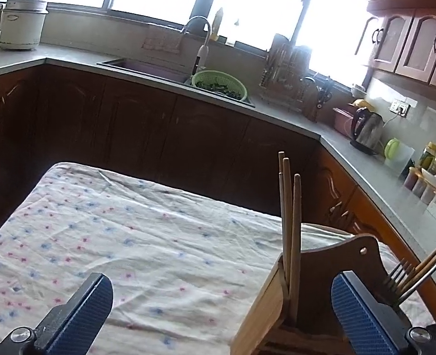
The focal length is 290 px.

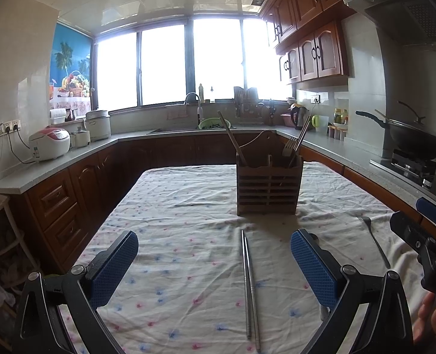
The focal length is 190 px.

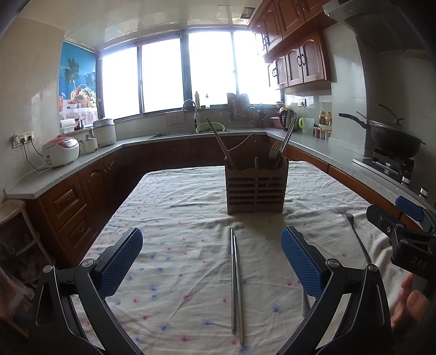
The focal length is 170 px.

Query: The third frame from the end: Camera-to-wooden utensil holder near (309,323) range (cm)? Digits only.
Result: 24.2
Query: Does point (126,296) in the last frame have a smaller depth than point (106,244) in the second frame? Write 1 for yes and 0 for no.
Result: 1
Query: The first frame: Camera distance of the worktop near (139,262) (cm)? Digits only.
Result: 37.1
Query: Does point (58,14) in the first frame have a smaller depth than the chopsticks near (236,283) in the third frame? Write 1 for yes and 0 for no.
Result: 0
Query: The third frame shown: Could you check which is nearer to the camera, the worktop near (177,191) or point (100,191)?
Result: worktop near (177,191)
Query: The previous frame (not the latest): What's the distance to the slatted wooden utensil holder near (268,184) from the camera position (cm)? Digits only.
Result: 39.1
